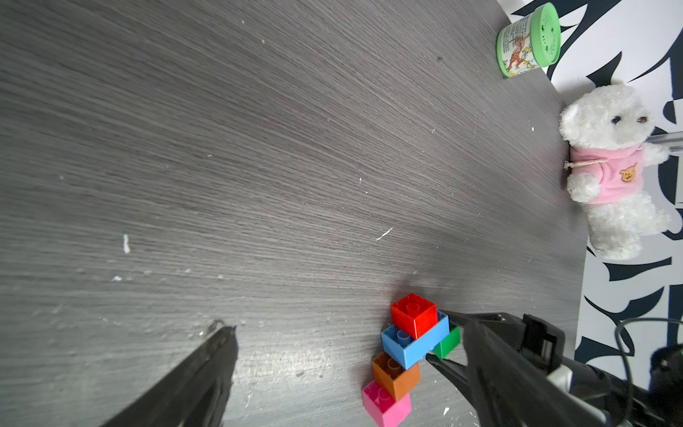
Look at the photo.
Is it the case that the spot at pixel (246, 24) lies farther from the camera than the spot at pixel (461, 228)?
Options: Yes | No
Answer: No
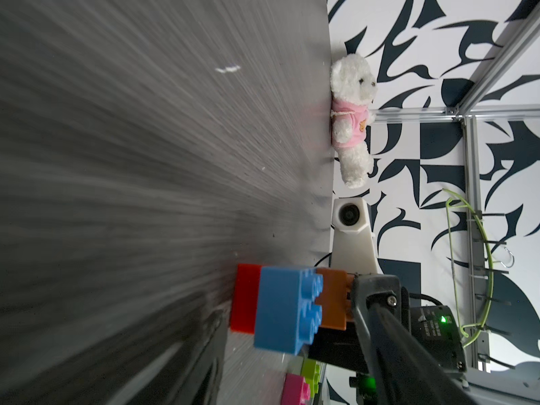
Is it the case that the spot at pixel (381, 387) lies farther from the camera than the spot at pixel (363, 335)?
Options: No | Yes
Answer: No
